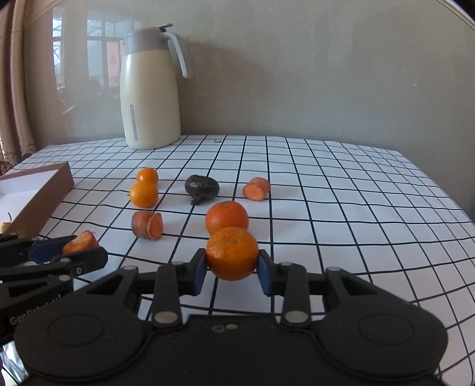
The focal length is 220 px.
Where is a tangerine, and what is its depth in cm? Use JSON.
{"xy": [144, 193], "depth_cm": 25.4}
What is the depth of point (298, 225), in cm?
24.0
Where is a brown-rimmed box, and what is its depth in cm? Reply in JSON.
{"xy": [55, 183], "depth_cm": 26.3}
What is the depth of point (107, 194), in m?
0.299
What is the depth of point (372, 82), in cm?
41.1
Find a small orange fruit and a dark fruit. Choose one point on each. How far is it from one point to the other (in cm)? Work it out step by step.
Small orange fruit: at (231, 249), depth ≈ 12.6 cm
Dark fruit: at (202, 188), depth ≈ 26.2 cm
Gap in the image plane ≈ 5.6 cm
Depth gap = 26.2 - 12.6 = 13.6 cm
Total distance = √(gap in the image plane² + depth gap²) = √(5.6² + 13.6²) = 14.7 cm
